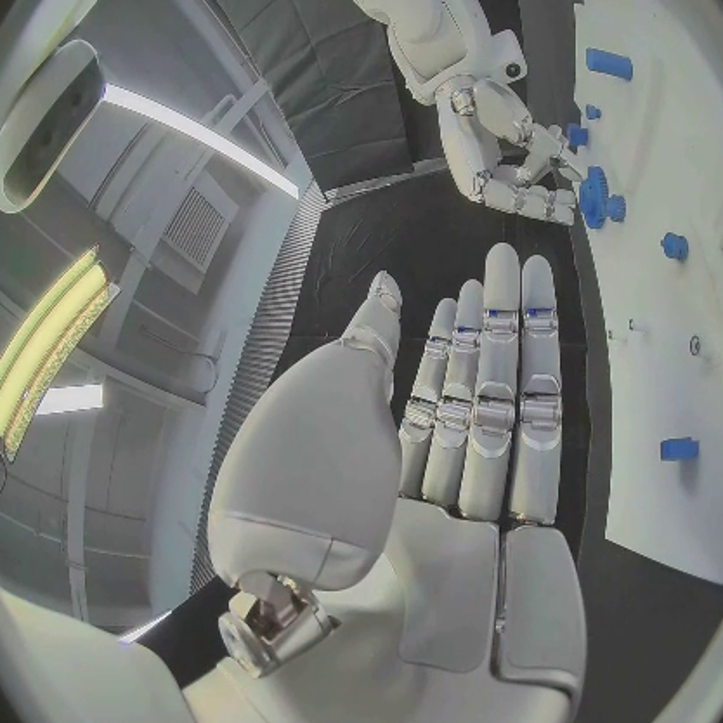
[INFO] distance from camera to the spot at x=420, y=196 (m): 1.01
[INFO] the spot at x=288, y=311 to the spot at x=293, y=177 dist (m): 1.36
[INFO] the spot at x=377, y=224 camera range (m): 1.10
